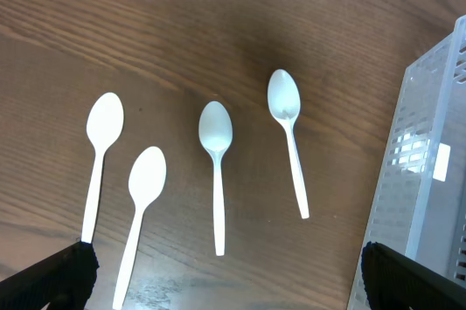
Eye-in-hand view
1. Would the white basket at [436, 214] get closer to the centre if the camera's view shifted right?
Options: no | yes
yes
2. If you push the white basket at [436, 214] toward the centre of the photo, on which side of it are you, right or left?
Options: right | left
right
